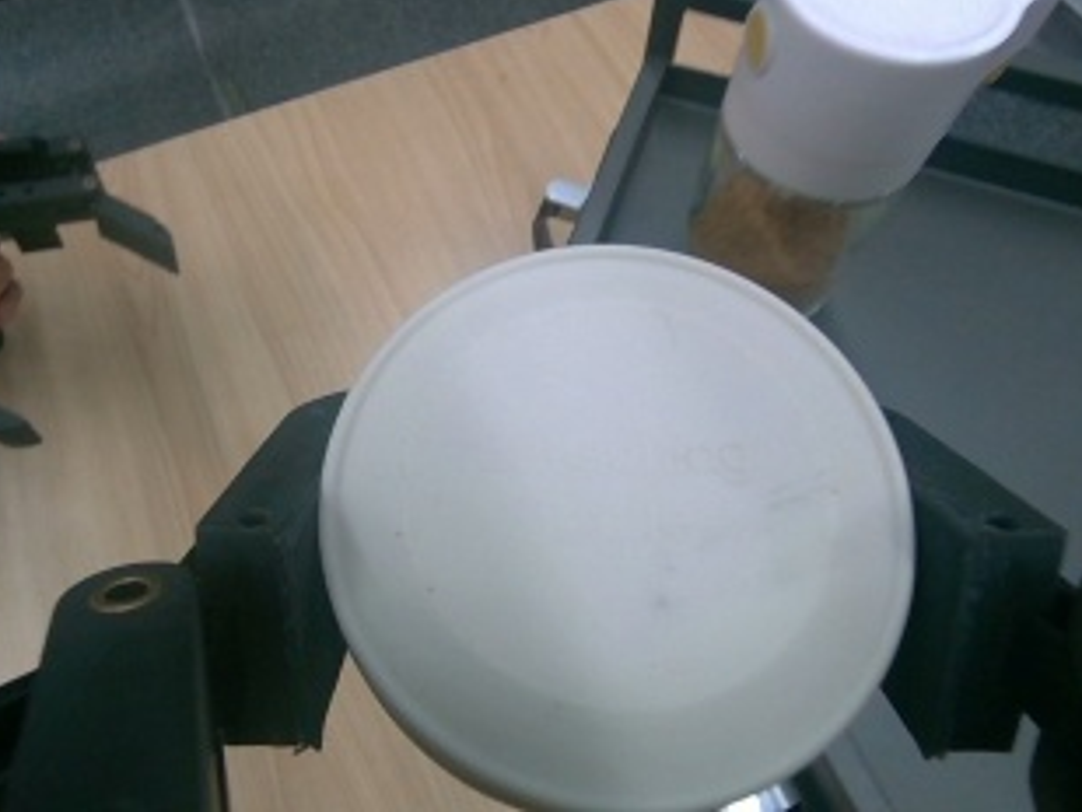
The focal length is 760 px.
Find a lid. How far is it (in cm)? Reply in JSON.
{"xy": [618, 526], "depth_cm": 8.1}
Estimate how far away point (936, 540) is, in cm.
7.8
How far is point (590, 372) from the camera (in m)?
0.088
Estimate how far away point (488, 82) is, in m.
0.612
